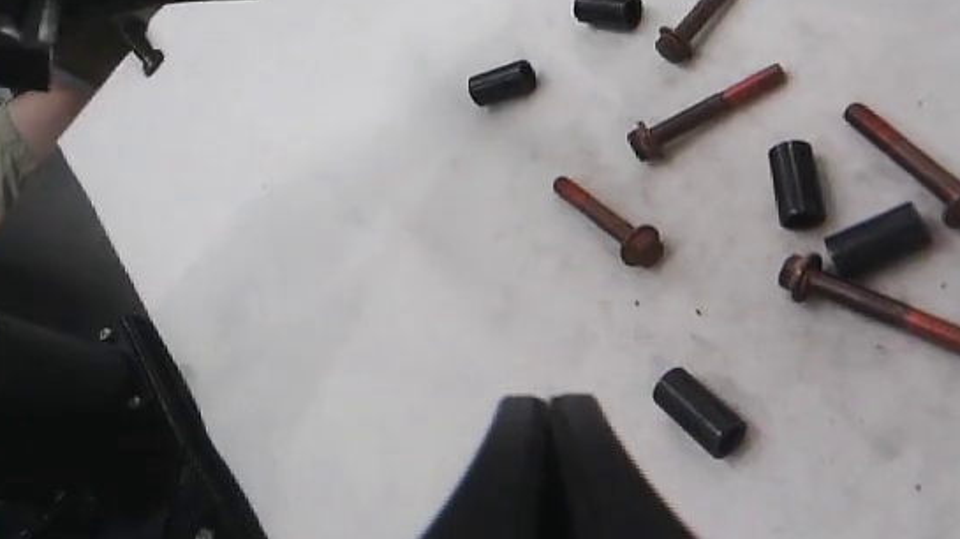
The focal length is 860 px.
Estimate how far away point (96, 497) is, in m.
0.506
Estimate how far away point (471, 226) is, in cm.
44.9
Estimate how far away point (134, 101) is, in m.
0.714
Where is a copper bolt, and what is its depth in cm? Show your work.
Pixel: (649, 141)
Edges: (635, 149), (778, 63)
Size in the image = √((778 − 635)² + (149 − 63)²) = 167 px
Physical size ≈ 7.3 cm
Depth = focal length × physical size ÷ size in the image = 860 × 7.3 ÷ 167 = 37.6 cm
